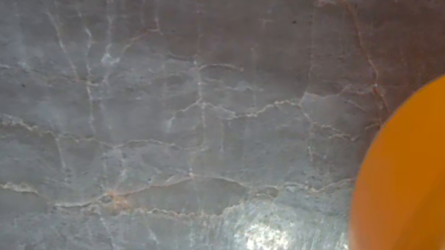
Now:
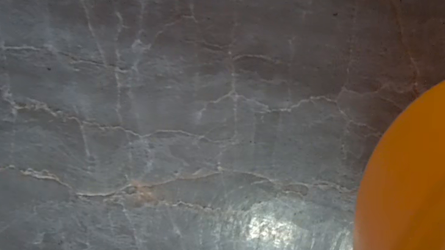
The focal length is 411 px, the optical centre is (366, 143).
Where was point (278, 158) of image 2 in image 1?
[247, 162]
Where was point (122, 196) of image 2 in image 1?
[98, 205]
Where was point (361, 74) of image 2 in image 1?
[322, 77]
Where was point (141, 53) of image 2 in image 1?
[111, 66]
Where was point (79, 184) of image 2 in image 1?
[57, 195]
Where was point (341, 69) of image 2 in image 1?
[303, 74]
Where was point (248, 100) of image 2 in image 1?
[215, 108]
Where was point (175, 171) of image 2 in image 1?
[148, 178]
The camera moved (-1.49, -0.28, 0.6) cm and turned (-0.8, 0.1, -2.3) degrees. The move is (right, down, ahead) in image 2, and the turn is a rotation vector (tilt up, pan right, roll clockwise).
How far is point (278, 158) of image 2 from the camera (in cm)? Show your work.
Match in image 1: (247, 162)
Lens distortion: small
Corrected for the turn = (247, 162) rotated by (0.8, -0.1, 2.3) degrees = (246, 151)
Disparity in x = 246 - 278 = -32 px
Pixels from centre = 246 - 366 = -120 px
Depth = (focal length · move right - pixels from centre · move ahead) / disparity = (411 · (-1.49) - (-120) · 0.6) / (-32) = (-612.39 - (-72)) / (-32) = -540.39 / (-32) = 16.9 cm
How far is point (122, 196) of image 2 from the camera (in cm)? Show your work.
Match in image 1: (98, 205)
Lens distortion: small
Corrected for the turn = (98, 205) rotated by (0.8, -0.1, 2.3) degrees = (95, 188)
Disparity in x = 95 - 122 = -27 px
Pixels from centre = 95 - 366 = -271 px
Depth = (focal length · move right - pixels from centre · move ahead) / disparity = (411 · (-1.49) - (-271) · 0.6) / (-27) = (-612.39 - (-162.6)) / (-27) = -449.79 / (-27) = 16.7 cm
